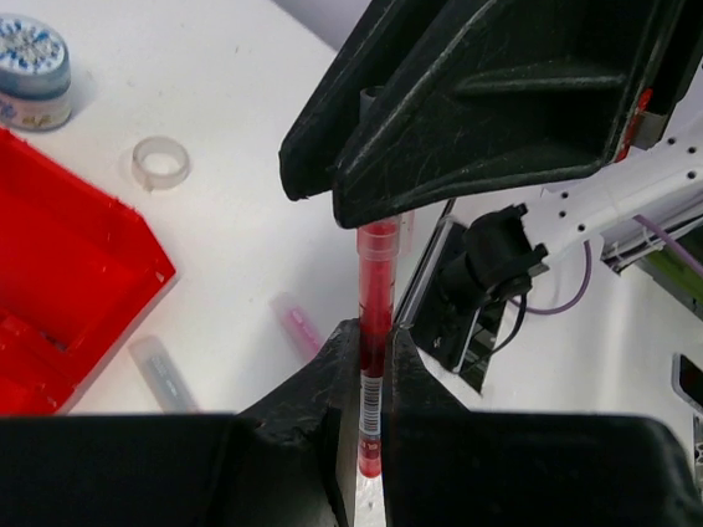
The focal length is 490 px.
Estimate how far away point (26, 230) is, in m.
0.40
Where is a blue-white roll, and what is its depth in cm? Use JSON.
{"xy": [35, 78], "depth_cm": 39.3}
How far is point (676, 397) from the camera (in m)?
0.75
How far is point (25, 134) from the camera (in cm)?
43.4
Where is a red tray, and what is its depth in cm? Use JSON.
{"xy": [81, 261], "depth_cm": 41.0}
